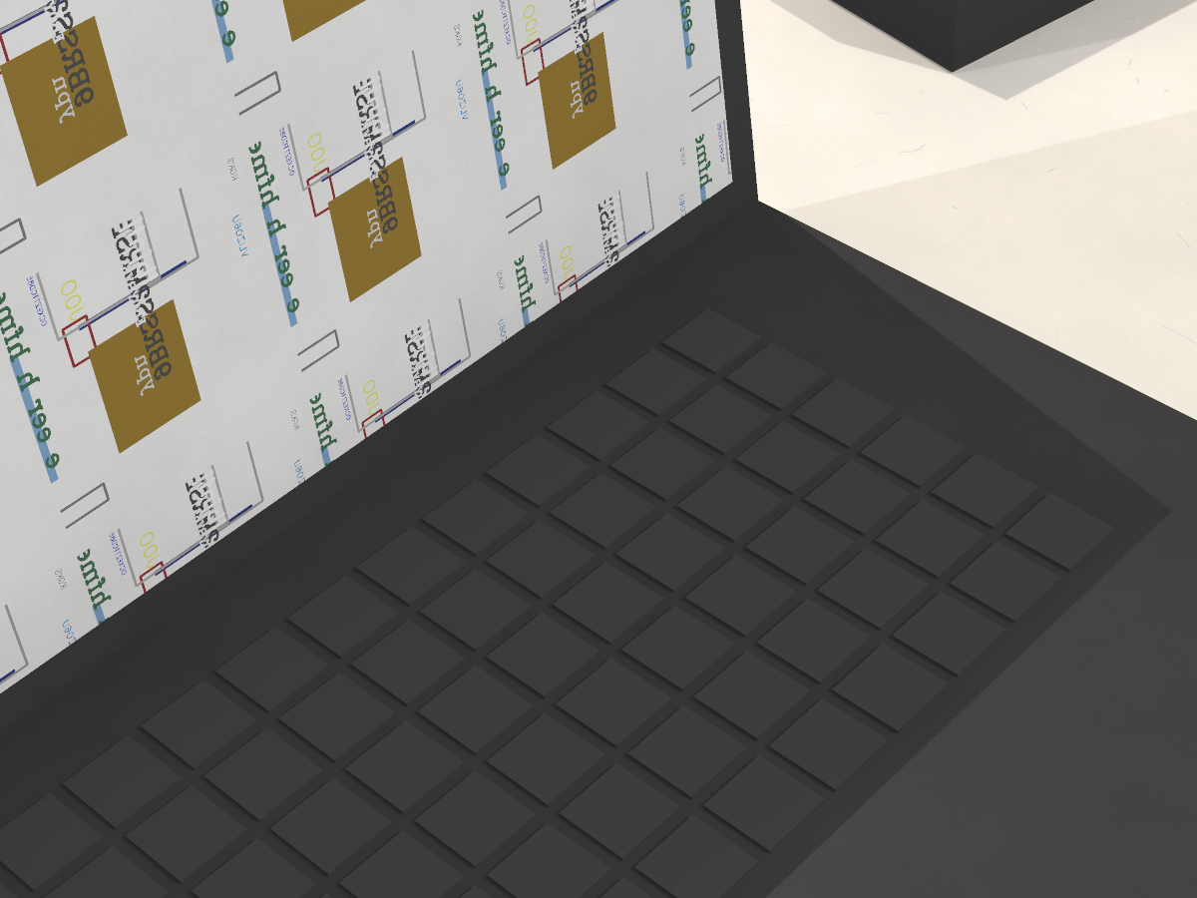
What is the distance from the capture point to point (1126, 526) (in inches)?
19.45

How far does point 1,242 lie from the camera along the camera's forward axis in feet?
1.384

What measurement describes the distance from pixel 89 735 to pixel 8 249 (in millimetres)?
99

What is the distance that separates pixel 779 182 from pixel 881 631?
6.65 inches

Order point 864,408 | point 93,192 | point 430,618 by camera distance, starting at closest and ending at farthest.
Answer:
point 93,192 < point 430,618 < point 864,408

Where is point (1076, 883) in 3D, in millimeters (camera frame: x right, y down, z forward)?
(86, 78, 428)

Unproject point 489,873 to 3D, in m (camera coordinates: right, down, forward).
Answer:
(-0.020, 0.077, 0.433)

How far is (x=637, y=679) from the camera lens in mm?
466

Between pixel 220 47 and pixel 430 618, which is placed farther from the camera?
pixel 430 618

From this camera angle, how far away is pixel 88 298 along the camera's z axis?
0.441 metres

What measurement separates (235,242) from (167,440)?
0.041m

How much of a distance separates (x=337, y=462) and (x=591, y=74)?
102 millimetres

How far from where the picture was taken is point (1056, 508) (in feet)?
1.632

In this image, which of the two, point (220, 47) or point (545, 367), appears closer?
point (220, 47)

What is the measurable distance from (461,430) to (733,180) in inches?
3.98

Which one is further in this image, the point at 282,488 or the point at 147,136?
the point at 282,488

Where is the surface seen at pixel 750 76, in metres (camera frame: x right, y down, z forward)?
(0.041, -0.101, 0.643)

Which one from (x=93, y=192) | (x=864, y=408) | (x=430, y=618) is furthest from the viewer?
(x=864, y=408)

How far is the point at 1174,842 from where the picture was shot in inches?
17.07

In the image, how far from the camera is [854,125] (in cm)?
62.4

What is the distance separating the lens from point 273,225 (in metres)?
0.468

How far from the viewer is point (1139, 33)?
25.65 inches

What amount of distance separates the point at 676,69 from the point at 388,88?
0.089 m
